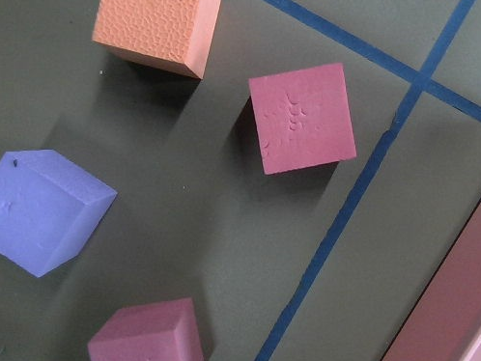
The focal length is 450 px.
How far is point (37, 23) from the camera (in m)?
0.336
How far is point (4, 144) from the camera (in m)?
0.345
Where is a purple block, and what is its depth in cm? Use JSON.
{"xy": [39, 208], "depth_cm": 29.0}
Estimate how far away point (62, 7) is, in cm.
33.5
